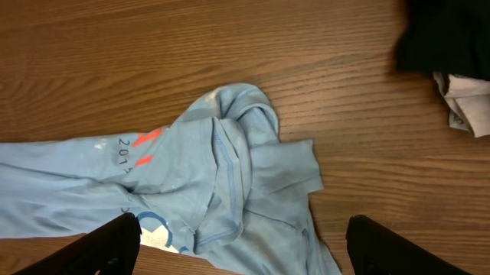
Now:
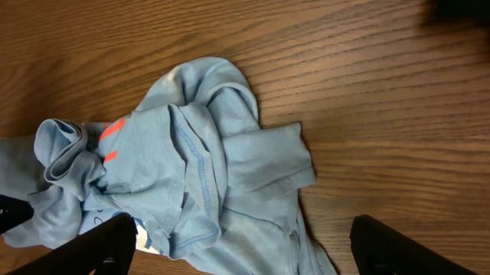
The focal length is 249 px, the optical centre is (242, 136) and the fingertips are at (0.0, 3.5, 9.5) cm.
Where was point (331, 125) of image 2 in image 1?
[323, 143]
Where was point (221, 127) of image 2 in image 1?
[249, 138]
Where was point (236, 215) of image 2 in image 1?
[254, 215]
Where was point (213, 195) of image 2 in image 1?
[239, 195]
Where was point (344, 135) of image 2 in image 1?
[332, 151]
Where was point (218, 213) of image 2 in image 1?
[242, 212]
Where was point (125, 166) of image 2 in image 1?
[157, 169]
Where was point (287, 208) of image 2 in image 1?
[299, 209]
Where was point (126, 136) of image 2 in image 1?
[165, 142]
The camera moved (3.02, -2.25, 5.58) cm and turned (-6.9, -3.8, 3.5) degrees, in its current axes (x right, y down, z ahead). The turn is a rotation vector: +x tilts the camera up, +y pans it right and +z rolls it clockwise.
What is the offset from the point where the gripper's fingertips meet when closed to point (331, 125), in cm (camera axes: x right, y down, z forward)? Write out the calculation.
Match in image 1: (323, 143)
Lens distortion: small
With the camera's turn undone = (323, 143) rotated by (6.9, 3.8, -3.5) degrees = (342, 107)
Shift in y = 107 - 125 = -18 px
Pixels from centre = 107 - 136 = -29 px
Depth = (focal length · move down - pixels from centre · move ahead) / shift = (249 · (-2.25) - (-29) · 5.58) / (-18) = (-560.25 - (-161.82)) / (-18) = -398.43 / (-18) = 22.1 cm
Right of the camera = (x - centre x) · depth / focal length = (331 - 242) · 22.1 / 249 = 7.9 cm
Down from the camera = (y - centre y) · depth / focal length = (125 - 136) · 22.1 / 249 = -1.0 cm
From the fingertips = (right, down, depth) - fingertips = (7.9, -1.0, 22.1) - (0.0, 3.5, 9.5) = (7.9, -4.5, 12.6) cm
Is that point where the fingertips would close? no
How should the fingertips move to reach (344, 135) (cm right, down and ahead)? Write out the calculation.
Match in image 1: (332, 151)
Lens distortion: small
With the camera's turn undone = (332, 151) rotated by (6.9, 3.8, -3.5) degrees = (351, 115)
Shift in y = 115 - 135 = -20 px
Pixels from centre = 115 - 136 = -21 px
Depth = (focal length · move down - pixels from centre · move ahead) / shift = (249 · (-2.25) - (-21) · 5.58) / (-20) = (-560.25 - (-117.18)) / (-20) = -443.07 / (-20) = 22.2 cm
Right of the camera = (x - centre x) · depth / focal length = (344 - 242) · 22.2 / 249 = 9.1 cm
Down from the camera = (y - centre y) · depth / focal length = (135 - 136) · 22.2 / 249 = -0.1 cm
From the fingertips = (right, down, depth) - fingertips = (9.1, -0.1, 22.2) - (0.0, 3.5, 9.5) = (9.1, -3.6, 12.7) cm
Is that point where the fingertips would close? no
